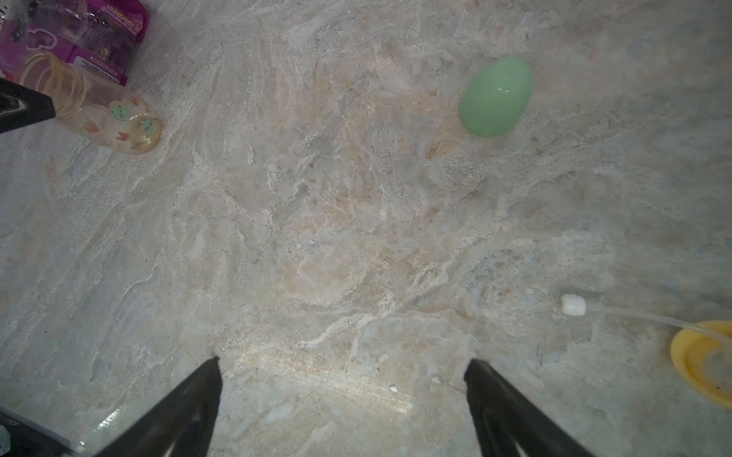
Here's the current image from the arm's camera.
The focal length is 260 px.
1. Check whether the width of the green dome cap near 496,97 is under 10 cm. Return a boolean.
true
